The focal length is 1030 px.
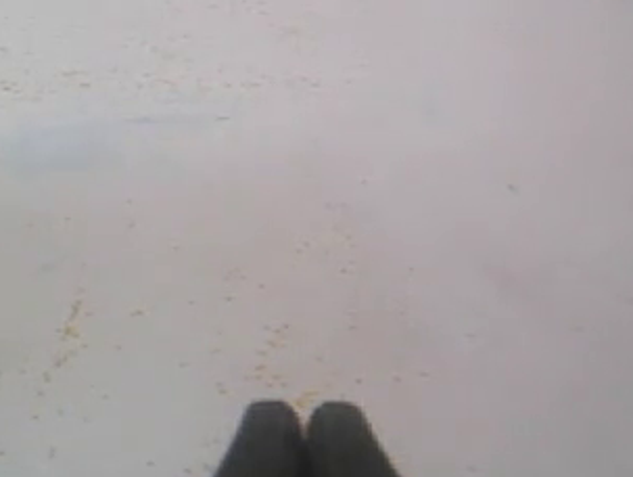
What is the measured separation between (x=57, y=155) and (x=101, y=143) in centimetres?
2.1

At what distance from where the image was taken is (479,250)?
408 millimetres

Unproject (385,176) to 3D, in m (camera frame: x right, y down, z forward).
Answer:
(0.030, -0.027, 0.450)

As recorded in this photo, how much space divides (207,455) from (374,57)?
273 millimetres

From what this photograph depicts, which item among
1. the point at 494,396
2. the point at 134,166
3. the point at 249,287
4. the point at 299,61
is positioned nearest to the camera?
the point at 494,396

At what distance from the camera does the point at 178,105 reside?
502mm

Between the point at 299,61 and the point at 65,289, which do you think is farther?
the point at 299,61

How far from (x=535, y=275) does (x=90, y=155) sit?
206 mm

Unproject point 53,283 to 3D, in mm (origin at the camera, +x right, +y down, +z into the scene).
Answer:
(-102, 17, 396)

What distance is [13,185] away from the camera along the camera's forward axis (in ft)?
1.473

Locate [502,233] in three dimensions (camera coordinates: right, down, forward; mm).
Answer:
(75, -2, 417)

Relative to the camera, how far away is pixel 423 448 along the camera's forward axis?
329 mm

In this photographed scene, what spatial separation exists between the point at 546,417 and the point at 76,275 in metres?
0.184

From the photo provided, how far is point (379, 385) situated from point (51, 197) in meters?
0.177

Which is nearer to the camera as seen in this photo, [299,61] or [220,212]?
[220,212]

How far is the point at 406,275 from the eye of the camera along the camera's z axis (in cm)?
39.7

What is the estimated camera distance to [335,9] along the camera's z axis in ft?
1.914

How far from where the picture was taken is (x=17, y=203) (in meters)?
0.438

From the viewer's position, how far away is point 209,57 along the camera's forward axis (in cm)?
54.1

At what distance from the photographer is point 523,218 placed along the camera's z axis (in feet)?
1.391

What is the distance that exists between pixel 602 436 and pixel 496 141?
0.175 metres

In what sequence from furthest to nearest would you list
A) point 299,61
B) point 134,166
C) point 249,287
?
point 299,61, point 134,166, point 249,287

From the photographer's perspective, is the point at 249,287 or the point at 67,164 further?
the point at 67,164
